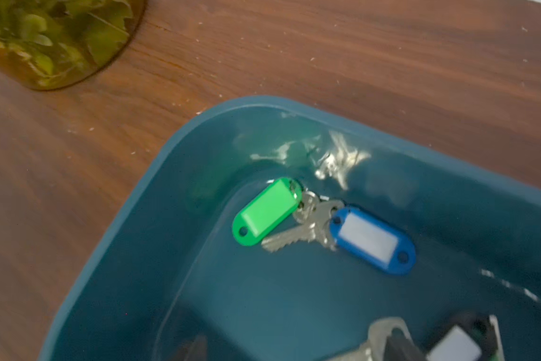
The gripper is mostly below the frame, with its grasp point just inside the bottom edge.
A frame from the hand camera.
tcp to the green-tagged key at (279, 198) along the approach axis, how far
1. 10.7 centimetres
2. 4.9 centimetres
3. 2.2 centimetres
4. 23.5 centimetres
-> 1
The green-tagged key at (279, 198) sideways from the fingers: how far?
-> Left 0.1 centimetres.
